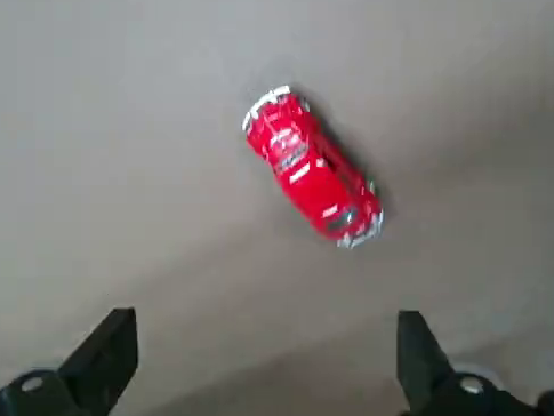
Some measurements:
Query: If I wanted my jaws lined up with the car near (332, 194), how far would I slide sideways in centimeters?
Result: Maybe 3.2 cm right.
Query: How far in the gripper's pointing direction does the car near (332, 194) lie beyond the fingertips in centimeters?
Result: Roughly 14.0 cm.
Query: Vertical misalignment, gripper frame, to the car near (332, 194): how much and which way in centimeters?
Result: About 1.9 cm up.
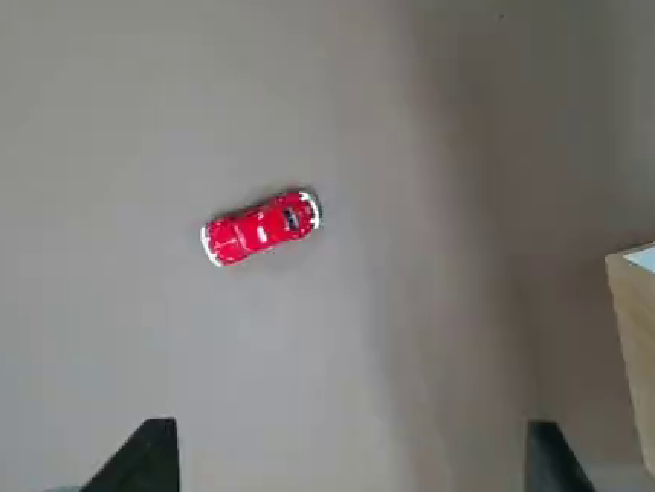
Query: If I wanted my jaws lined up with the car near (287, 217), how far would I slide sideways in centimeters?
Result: Maybe 9.6 cm left.
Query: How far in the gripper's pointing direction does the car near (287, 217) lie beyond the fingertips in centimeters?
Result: Roughly 42.7 cm.
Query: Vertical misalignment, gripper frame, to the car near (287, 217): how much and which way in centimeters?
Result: About 1.6 cm up.
